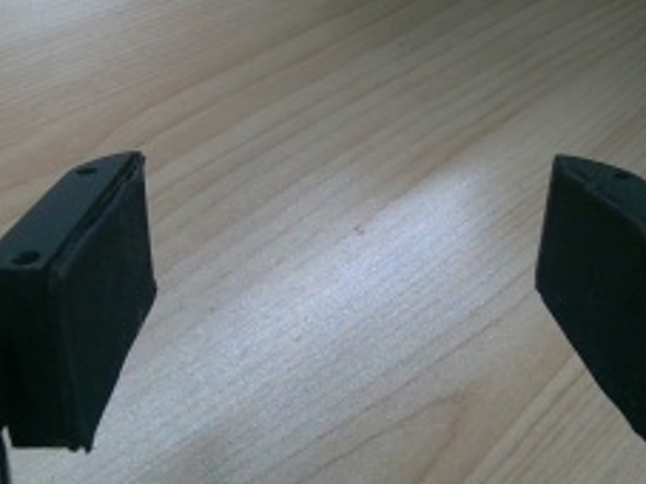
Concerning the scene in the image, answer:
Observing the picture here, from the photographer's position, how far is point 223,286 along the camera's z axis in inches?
6.71

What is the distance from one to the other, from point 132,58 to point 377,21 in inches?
3.65

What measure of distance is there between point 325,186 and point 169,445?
0.087 meters

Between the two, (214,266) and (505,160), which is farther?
(505,160)

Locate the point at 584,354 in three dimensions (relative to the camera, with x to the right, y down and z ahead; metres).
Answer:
(0.041, 0.017, 0.098)

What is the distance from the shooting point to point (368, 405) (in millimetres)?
158

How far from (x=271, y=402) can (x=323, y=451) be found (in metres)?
0.017

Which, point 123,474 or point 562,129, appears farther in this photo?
point 562,129

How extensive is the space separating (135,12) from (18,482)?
0.530 feet

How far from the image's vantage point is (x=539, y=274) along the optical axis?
0.114 m

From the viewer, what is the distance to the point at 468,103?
0.707ft

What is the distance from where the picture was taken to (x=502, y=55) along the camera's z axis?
0.231 metres

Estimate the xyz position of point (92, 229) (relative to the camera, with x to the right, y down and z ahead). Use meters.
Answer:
(-0.031, -0.002, 0.082)

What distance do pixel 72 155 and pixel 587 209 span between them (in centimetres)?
15.1

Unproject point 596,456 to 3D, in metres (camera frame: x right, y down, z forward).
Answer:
(0.068, 0.053, 0.158)

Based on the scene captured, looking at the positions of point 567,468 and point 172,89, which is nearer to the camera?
point 567,468

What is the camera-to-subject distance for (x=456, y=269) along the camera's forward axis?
181 mm

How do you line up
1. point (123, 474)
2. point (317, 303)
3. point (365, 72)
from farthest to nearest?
1. point (365, 72)
2. point (317, 303)
3. point (123, 474)

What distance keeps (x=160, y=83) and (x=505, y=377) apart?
14.2cm

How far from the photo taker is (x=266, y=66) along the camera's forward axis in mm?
214

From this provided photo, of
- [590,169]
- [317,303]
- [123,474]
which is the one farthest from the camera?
[317,303]

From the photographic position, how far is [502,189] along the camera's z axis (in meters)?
0.198

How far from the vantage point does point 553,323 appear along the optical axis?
0.176 m
